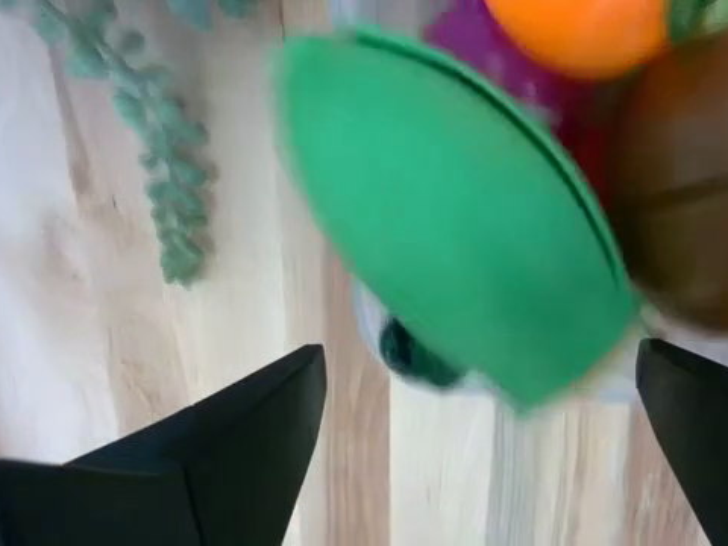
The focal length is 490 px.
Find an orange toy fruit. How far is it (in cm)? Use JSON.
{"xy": [589, 38], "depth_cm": 8.8}
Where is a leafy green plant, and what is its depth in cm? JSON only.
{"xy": [103, 46], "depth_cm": 14.3}
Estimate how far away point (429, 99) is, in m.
0.09
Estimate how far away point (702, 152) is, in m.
0.09
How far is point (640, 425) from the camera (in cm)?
19.2
